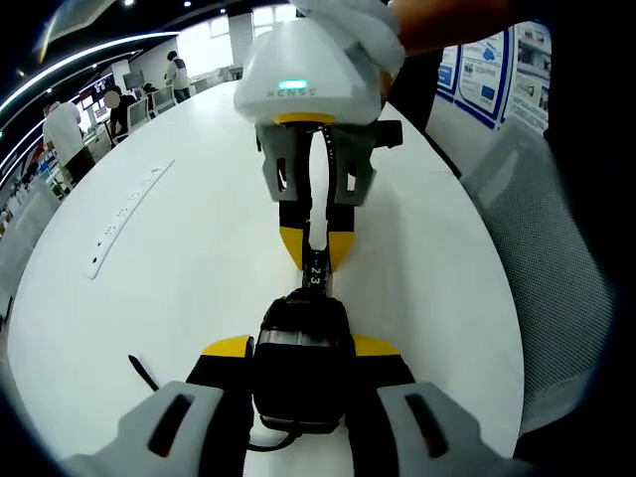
camera range to the spot at pixel (319, 88) ... 2.4 inches.
measured depth of the spot at pixel (363, 176) ... 5.6 inches.
the spot at pixel (190, 185) ↔ the spot at pixel (404, 206) distance ... 12.8 inches.
depth of the spot at pixel (404, 206) ... 9.9 inches.
the spot at pixel (287, 140) z distance from camera ... 5.3 inches.
depth to the spot at pixel (381, 387) ... 2.4 inches.
lens-to-spot at pixel (190, 185) distance ... 11.5 inches.
